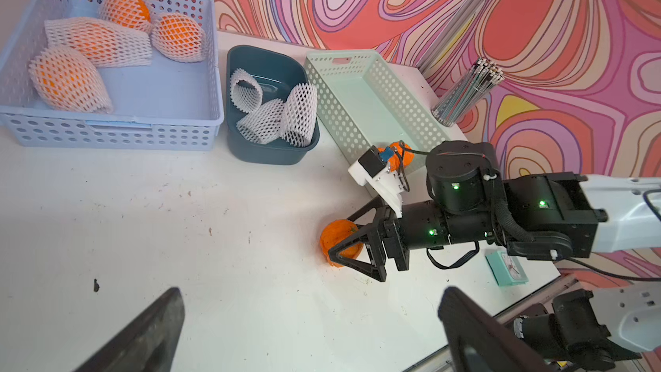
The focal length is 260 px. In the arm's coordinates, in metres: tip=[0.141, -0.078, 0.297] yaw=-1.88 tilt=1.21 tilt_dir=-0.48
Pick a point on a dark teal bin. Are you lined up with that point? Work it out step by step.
Dark teal bin: at (266, 154)
Where the gripper would land if lowered straight down: (207, 364)
Error right in the picture ≈ 0.025 m
Error up in the picture ≈ 0.257 m
Picture right, in the arm's axes = (cos(yaw), sin(yaw)) = (cos(-1.88), sin(-1.88)) = (-0.304, -0.953)
Picture up, in the arm's axes = (-sin(yaw), cos(yaw)) = (0.953, -0.304)
Move = error right · picture right + error up · picture up = 0.025 · (-0.304, -0.953) + 0.257 · (0.953, -0.304) = (0.237, -0.102) m
Goal = tip + move = (0.141, -0.078) + (0.237, -0.102) = (0.378, -0.180) m
Length of the move = √(0.237² + (-0.102)²) = 0.258 m
Lined up (within 0.02 m)? 0.258 ≥ 0.02, so no
